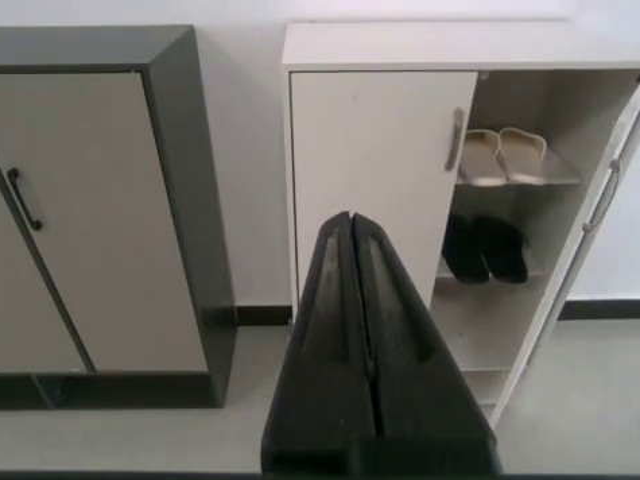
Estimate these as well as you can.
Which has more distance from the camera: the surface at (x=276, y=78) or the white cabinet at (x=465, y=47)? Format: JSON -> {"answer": "surface at (x=276, y=78)"}
